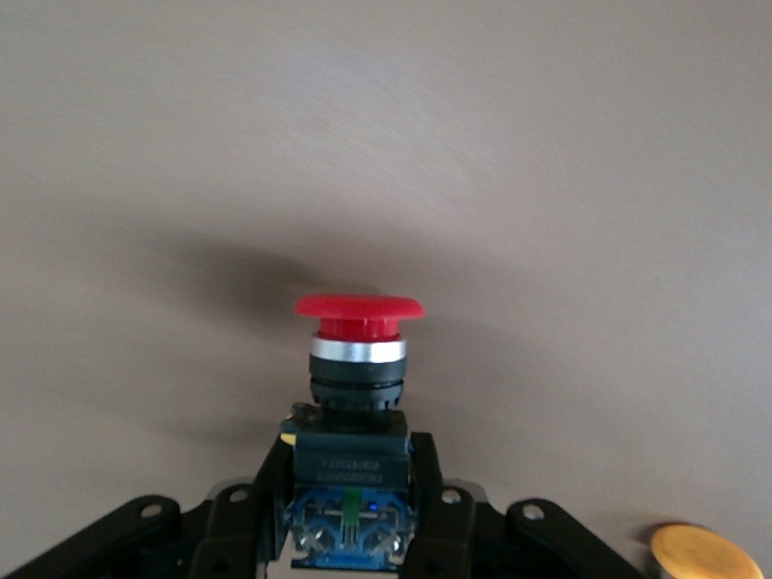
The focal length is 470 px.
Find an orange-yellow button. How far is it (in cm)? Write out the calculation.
Position in the image: (690, 551)
Endpoints: (653, 551), (744, 551)
Span in the image = 744 - 653 = 91 px
True span ≈ 3.8 cm
Distance = focal length × true span / span in the image = 470 × 3.8 / 91 = 19.6 cm
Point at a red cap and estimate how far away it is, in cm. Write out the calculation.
Position in the image: (352, 319)
Endpoints: (357, 340), (359, 296)
Span in the image = √((359 - 357)² + (340 - 296)²) = 44 px
True span ≈ 1.3 cm
Distance = focal length × true span / span in the image = 470 × 1.3 / 44 = 13.9 cm
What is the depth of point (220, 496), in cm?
11.7
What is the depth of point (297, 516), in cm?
13.1
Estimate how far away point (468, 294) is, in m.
0.18
